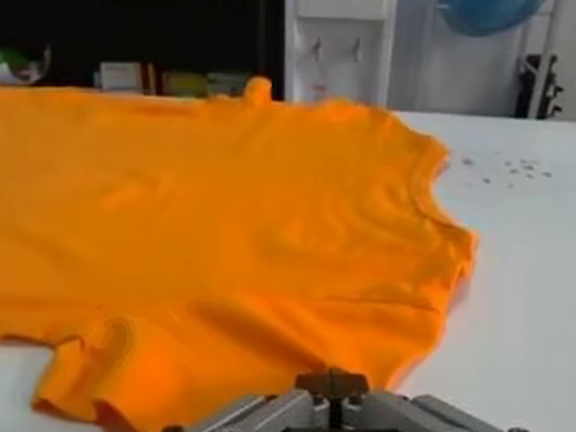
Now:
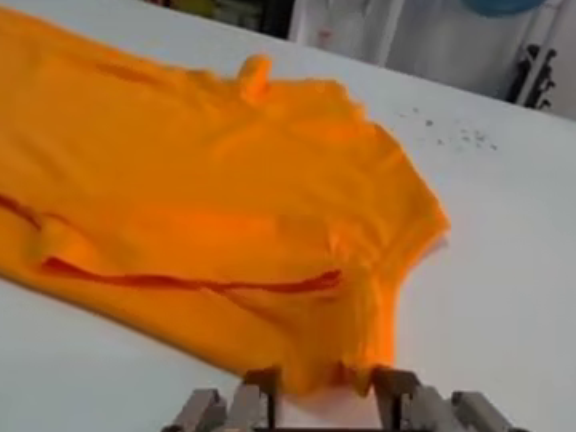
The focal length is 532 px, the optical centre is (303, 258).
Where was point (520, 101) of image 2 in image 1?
[532, 114]
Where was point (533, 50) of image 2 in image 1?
[534, 60]
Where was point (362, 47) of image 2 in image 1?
[359, 93]
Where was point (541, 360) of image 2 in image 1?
out of view
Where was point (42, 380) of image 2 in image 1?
out of view
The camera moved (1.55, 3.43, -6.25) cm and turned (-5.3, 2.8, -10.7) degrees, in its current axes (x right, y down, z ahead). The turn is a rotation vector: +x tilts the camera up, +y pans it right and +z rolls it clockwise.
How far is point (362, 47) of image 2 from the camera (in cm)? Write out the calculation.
In image 1: (359, 93)
Lens distortion: small
Without the rotation = (359, 93) rotated by (5.3, -2.8, 10.7) degrees = (369, 50)
Shift in x = 369 − 362 = 7 px, too small to triangulate
Estimated depth ≈ 153.9 cm
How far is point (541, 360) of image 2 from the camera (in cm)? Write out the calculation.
In image 1: out of view, so can't triangulate
Estimated depth ≈ 30.2 cm
